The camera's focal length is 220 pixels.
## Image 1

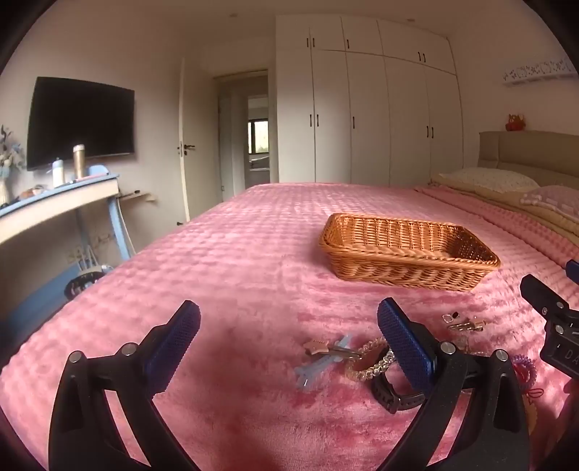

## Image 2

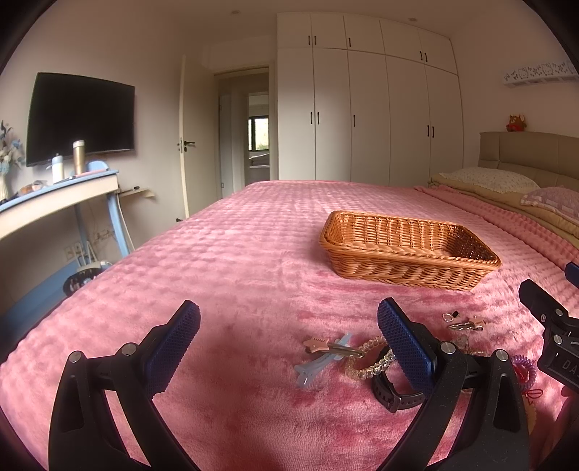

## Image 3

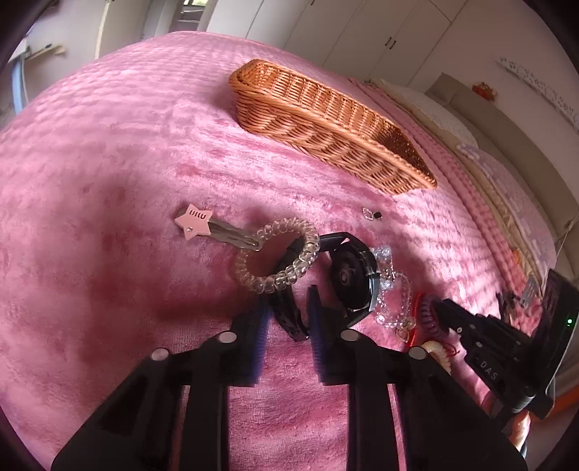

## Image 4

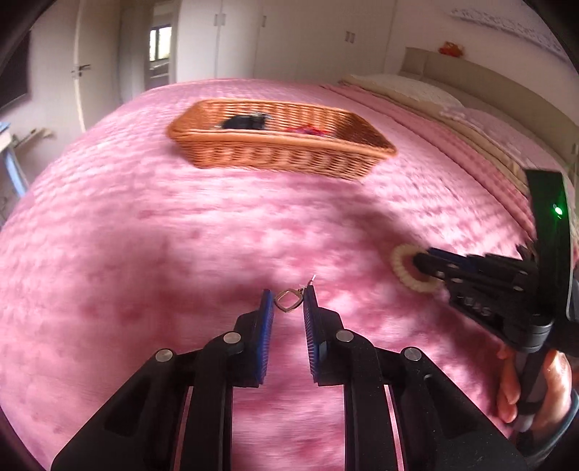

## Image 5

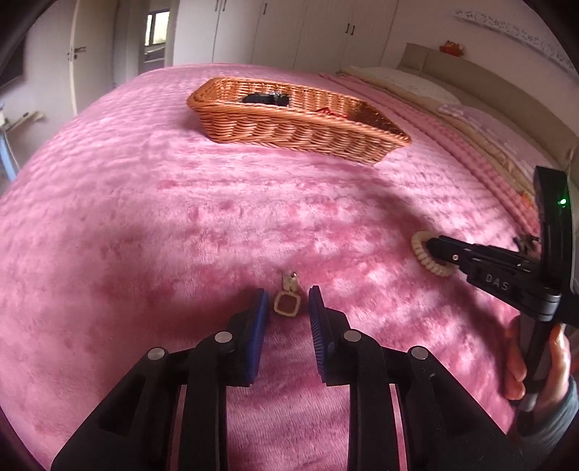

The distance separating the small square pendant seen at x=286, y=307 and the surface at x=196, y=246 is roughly 2.8 inches.
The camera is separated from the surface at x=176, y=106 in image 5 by 12.8 inches.
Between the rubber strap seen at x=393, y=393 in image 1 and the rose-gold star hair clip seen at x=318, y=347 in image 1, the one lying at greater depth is the rose-gold star hair clip.
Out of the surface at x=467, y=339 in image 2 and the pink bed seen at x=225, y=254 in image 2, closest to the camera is the surface at x=467, y=339 in image 2.
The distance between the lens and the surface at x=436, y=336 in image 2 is 7.5 inches.
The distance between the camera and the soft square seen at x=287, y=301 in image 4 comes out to 5.8 inches.
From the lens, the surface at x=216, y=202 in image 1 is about 115.5 inches away.
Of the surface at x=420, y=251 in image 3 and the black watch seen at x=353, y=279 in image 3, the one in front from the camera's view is the black watch seen at x=353, y=279 in image 3.
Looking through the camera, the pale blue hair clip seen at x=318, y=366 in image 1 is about 6.7 inches away.
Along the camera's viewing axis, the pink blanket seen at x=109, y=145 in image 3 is 5.3 inches out.
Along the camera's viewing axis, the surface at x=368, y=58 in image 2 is 63.5 inches out.
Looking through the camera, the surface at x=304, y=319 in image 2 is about 9.2 inches away.
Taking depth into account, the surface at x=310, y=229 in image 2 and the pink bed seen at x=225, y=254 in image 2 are 8.2 inches apart.
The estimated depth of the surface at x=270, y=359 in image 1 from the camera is 7.3 inches.
